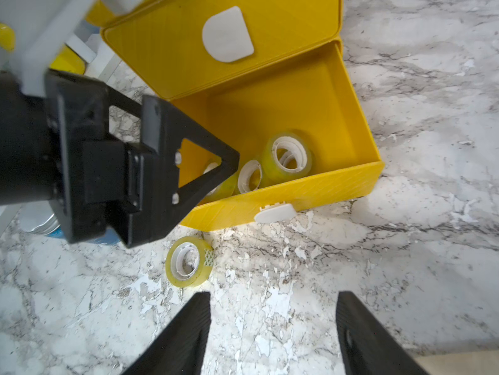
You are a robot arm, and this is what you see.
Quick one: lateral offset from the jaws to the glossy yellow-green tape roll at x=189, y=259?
89 mm to the left
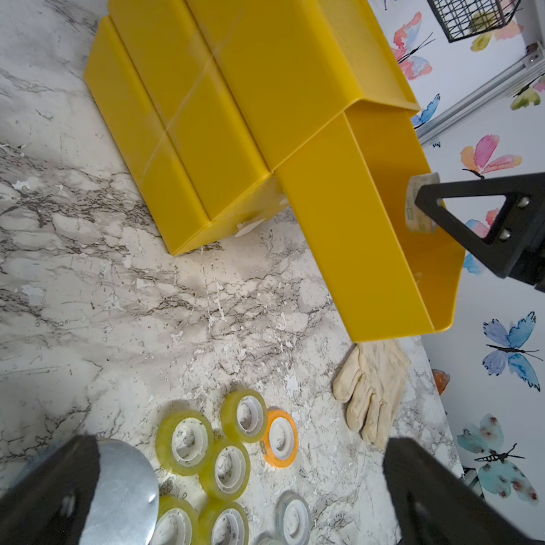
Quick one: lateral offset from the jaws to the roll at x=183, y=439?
50 mm to the left
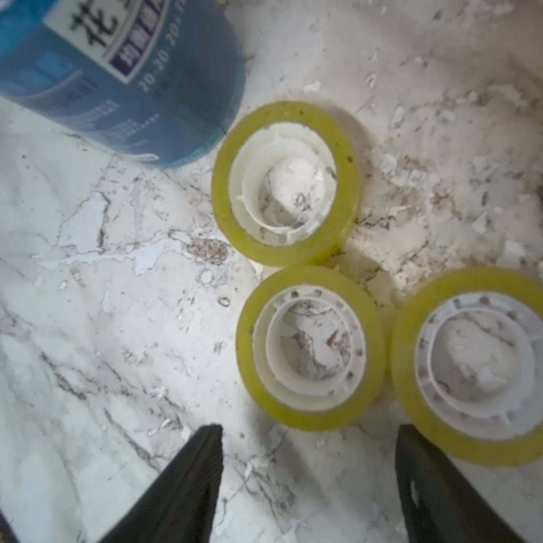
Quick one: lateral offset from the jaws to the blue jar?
44 mm to the left
